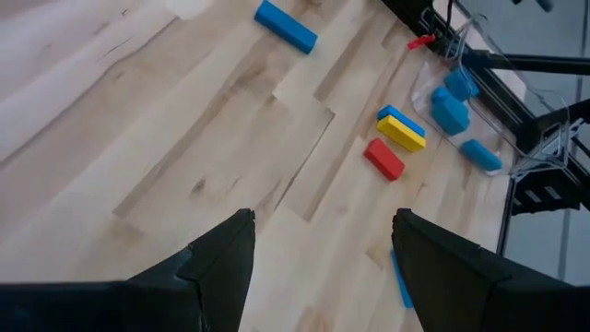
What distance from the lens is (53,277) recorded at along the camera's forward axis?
24.6cm

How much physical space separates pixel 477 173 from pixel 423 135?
16.1 cm

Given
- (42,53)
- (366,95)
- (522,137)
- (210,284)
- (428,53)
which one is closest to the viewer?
(210,284)

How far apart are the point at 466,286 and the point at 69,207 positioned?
31.1 centimetres

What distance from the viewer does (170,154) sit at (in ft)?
1.03

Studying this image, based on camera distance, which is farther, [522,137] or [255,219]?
[522,137]

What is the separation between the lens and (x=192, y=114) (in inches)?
13.19

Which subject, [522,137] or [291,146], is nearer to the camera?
[291,146]

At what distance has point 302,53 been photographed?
430mm

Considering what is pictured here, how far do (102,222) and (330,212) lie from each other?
246 millimetres

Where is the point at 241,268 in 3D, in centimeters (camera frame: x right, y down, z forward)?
(-1.6, 2.9, 8.7)

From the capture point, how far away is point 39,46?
0.29 meters

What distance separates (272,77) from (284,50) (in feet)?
0.17

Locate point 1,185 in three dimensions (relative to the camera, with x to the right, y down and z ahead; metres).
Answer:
(-0.247, 0.014, 0.247)

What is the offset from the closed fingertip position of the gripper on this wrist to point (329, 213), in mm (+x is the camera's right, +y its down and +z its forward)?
(30, 37, 269)

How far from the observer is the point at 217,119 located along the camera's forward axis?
13.64 inches

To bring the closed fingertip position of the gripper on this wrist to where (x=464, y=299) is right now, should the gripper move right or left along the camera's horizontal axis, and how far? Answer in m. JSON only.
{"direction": "right", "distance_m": 0.027}

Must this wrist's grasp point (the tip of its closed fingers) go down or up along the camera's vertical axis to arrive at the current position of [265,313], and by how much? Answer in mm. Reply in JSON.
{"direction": "down", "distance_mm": 133}

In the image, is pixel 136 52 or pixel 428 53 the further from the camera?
pixel 428 53

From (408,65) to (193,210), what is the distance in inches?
17.48

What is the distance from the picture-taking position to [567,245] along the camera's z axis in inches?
71.26

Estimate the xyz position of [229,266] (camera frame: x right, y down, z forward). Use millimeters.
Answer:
(-17, 24, 74)

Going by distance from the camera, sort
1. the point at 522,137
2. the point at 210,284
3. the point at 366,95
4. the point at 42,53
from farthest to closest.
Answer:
the point at 522,137
the point at 366,95
the point at 42,53
the point at 210,284

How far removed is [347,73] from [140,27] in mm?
283

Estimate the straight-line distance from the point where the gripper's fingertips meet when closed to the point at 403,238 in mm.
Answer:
28

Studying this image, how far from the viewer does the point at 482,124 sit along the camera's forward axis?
22.91 inches

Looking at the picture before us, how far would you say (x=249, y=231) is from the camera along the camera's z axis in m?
0.09
